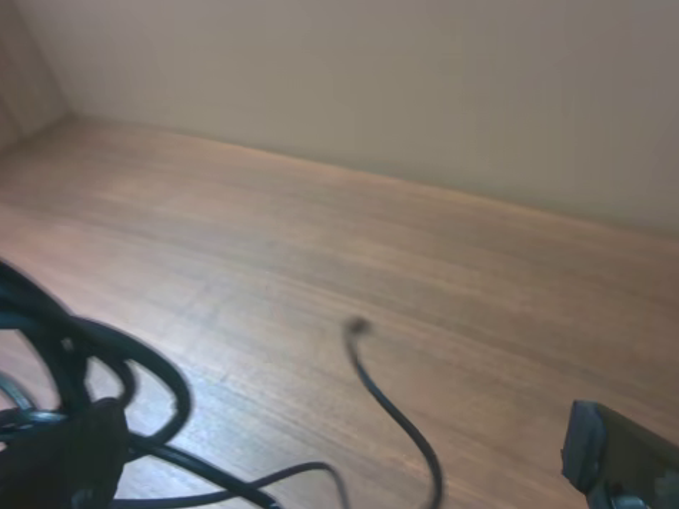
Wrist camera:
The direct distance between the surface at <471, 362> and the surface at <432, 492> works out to 0.130 metres.
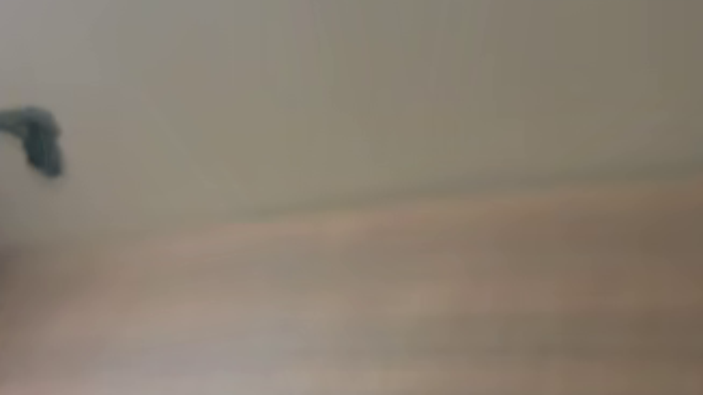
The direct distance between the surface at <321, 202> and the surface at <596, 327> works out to 0.390 metres.
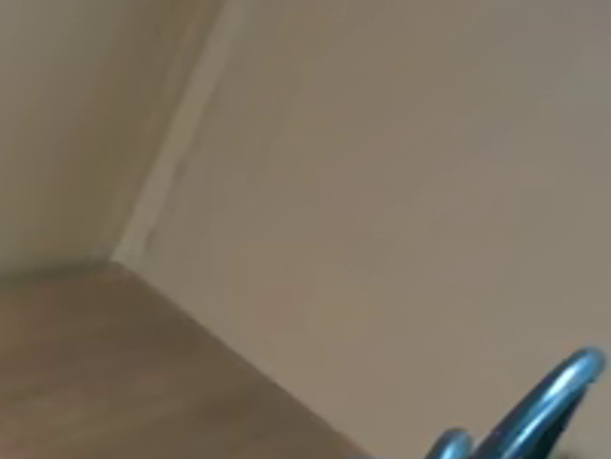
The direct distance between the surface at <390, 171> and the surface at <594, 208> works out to 0.183 metres.
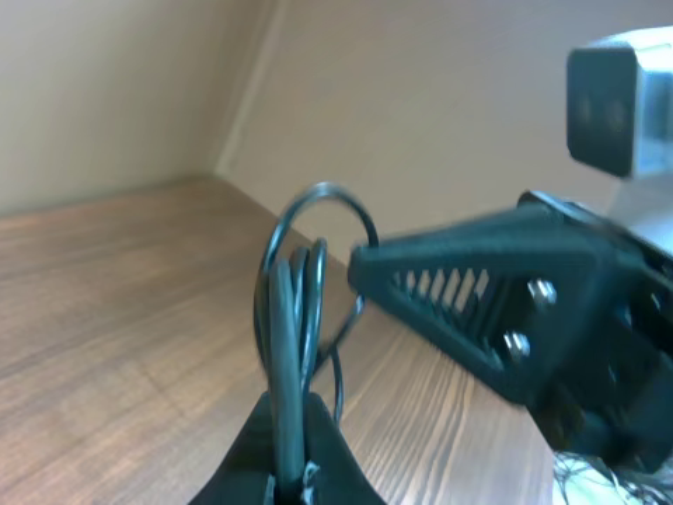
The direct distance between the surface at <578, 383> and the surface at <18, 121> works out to 0.642 metres.
